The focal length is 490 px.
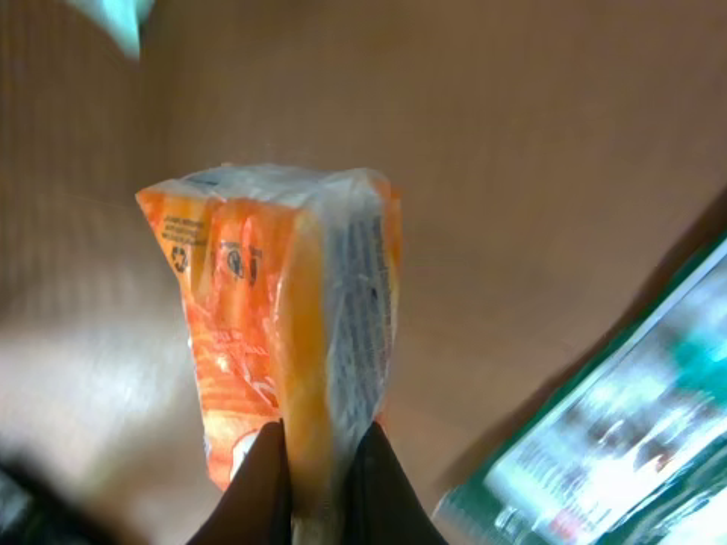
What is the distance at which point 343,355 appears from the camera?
81 mm

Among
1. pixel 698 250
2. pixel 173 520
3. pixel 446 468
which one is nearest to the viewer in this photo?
pixel 698 250

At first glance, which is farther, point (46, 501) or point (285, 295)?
point (46, 501)

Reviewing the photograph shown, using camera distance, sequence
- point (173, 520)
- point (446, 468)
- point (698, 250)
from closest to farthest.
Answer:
point (698, 250) → point (446, 468) → point (173, 520)

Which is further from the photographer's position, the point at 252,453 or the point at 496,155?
the point at 496,155

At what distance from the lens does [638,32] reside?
9.96 inches

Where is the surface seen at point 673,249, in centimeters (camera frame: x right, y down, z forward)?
(15.3, -1.2, 25.9)

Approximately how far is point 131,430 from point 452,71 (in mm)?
388

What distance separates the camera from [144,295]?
394 mm

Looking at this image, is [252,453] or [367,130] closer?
[252,453]

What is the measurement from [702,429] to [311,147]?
0.856 feet

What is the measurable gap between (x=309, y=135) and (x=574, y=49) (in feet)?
0.517

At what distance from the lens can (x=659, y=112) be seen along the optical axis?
0.254 metres

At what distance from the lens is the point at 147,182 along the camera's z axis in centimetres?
37.7

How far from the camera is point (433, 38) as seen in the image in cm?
28.7

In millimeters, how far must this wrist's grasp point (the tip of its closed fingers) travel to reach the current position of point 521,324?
219

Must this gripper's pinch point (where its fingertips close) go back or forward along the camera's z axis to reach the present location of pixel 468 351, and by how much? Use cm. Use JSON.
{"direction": "forward", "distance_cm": 20.8}

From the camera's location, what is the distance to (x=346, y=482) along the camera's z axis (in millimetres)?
80

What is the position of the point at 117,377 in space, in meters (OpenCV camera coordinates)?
(-0.220, 0.094, 0.418)

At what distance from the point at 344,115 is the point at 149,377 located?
0.888 feet

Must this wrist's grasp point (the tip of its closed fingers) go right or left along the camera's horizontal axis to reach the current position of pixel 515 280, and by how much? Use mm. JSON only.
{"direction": "right", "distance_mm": 95}

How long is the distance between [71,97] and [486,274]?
1.214 feet

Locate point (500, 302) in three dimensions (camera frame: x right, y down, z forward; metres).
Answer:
(0.078, 0.017, 0.292)

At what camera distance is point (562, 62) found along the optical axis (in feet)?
0.873

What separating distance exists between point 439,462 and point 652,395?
12.7cm

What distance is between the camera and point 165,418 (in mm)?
402

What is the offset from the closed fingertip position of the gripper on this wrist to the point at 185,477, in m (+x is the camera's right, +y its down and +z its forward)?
(-0.141, 0.140, 0.309)
